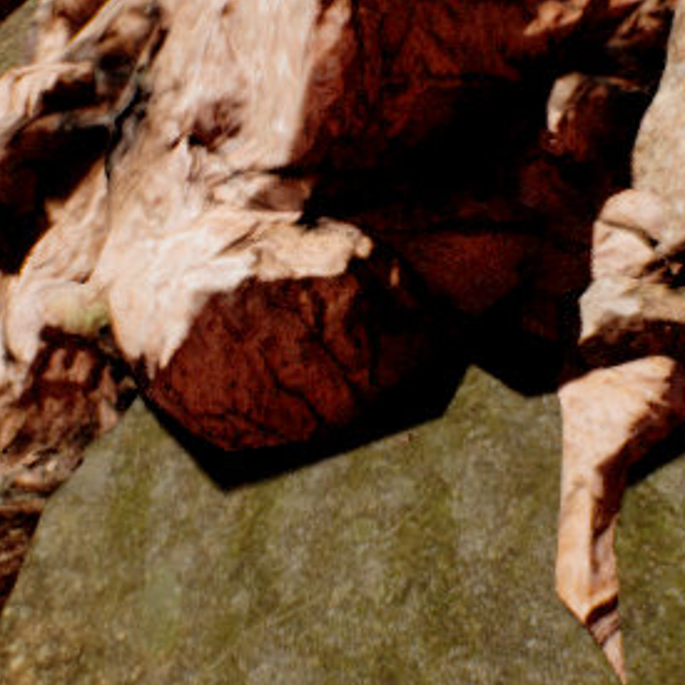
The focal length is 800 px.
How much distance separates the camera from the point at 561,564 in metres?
11.0

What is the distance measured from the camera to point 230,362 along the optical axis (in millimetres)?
13865

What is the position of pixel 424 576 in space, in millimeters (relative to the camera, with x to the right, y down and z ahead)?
(1187, 3304, 11975)

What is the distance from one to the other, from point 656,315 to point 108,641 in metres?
10.6

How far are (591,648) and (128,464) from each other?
9.25 meters

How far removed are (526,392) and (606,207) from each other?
3071 millimetres

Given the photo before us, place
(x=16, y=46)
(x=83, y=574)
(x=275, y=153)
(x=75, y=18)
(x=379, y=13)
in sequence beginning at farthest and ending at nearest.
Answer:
(x=16, y=46) → (x=75, y=18) → (x=83, y=574) → (x=275, y=153) → (x=379, y=13)

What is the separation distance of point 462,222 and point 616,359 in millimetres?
3399

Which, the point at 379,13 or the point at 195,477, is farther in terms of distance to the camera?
the point at 195,477

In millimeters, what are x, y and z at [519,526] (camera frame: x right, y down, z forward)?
(2473, 2512, 11523)

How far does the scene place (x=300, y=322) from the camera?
43.4ft

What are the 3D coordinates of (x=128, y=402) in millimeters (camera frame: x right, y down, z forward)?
(-4403, 1153, 16658)

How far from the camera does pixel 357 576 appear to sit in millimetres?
12522

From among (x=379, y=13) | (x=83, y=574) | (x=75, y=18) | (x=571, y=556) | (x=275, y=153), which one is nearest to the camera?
(x=571, y=556)

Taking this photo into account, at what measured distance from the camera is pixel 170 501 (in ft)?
49.3

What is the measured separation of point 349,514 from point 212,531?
2.73 meters

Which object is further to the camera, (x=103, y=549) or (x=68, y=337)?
(x=68, y=337)

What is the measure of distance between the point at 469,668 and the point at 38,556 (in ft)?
30.0

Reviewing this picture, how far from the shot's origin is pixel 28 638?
15.4m

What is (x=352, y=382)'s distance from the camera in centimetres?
1336

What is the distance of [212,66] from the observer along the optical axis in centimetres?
1643

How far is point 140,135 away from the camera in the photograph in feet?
60.2

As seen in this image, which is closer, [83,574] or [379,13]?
[379,13]
